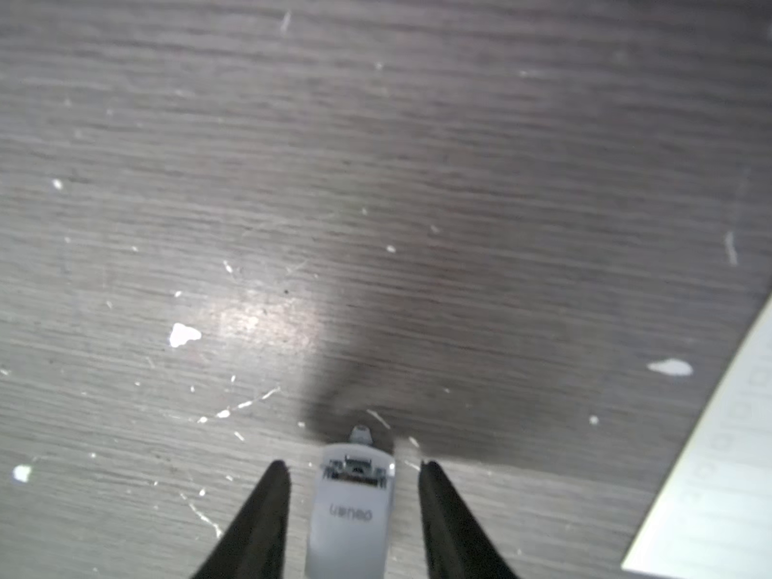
How far into the scene is the small white stapler, counting from the camera?
Answer: 0.084 meters
What lateral correction lines the TCP up with the small white stapler?
Answer: Left 0.004 meters
